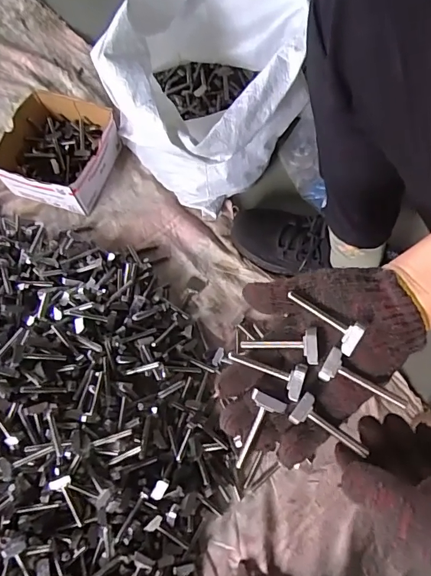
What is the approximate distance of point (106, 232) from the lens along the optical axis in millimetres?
679

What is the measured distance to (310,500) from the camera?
0.556m

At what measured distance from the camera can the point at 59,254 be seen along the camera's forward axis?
64.0cm

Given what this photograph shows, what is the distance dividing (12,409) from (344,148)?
468 millimetres

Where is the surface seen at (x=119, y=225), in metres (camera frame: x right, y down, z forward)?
(-0.149, -0.097, 0.680)

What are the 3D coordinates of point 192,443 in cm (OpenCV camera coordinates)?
(-2.8, 19.0, 54.6)

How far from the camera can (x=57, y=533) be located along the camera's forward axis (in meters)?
0.510

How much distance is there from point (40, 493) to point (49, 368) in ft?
0.457

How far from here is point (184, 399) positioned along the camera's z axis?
0.579 metres

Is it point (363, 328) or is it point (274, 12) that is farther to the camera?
point (274, 12)

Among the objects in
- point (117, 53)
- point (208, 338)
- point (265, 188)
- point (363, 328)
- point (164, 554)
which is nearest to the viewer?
point (363, 328)

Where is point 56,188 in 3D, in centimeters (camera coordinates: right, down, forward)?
(-22.4, -14.0, 62.0)

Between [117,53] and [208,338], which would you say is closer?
[117,53]

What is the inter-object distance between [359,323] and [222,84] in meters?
0.512

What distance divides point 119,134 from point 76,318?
300 millimetres

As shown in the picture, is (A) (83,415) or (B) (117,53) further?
(A) (83,415)

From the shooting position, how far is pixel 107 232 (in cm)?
67.9

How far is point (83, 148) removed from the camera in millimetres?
680

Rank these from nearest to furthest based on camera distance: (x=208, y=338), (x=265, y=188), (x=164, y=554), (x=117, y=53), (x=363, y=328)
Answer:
1. (x=363, y=328)
2. (x=117, y=53)
3. (x=164, y=554)
4. (x=208, y=338)
5. (x=265, y=188)

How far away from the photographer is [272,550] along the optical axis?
53.1 cm

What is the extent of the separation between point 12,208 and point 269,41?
454 mm

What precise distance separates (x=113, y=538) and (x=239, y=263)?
1.238 feet

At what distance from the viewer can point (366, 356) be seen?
31.0cm
